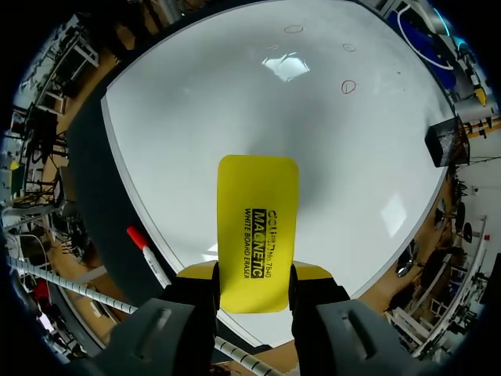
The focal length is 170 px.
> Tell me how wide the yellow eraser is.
4.3 cm or so.
